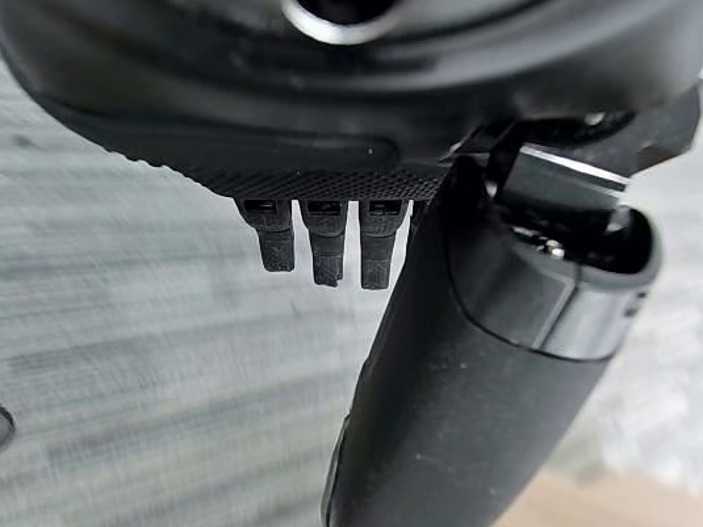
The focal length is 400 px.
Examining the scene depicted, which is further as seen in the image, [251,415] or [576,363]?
[251,415]

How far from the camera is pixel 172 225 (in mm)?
546

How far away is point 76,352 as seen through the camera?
500mm

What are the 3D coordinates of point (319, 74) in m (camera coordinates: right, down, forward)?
(-0.004, -0.023, 0.048)

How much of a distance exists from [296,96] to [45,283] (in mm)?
558

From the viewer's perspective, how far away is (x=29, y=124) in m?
0.467

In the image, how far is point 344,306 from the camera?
0.692 m

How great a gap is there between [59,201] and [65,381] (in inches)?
8.56

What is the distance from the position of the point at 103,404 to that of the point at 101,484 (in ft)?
0.344

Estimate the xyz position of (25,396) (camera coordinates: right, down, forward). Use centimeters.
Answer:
(-38.2, 15.6, 47.7)

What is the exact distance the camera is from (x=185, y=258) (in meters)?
0.557

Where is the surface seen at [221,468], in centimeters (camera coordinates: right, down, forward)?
(-19.2, 30.4, 59.6)

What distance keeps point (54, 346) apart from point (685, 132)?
60.2cm

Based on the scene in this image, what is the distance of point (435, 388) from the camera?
2.55 inches

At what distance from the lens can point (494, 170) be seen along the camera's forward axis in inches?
2.35

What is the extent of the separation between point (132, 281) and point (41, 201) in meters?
0.132

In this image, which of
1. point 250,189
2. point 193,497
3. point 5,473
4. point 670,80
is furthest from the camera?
point 193,497

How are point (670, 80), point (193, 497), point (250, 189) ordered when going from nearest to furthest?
point (670, 80) < point (250, 189) < point (193, 497)

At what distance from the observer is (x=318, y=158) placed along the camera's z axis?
0.200 feet

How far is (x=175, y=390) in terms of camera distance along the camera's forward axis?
56.0 cm

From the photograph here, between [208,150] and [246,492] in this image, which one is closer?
[208,150]

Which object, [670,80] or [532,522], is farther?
[532,522]

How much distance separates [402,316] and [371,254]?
0.089 m
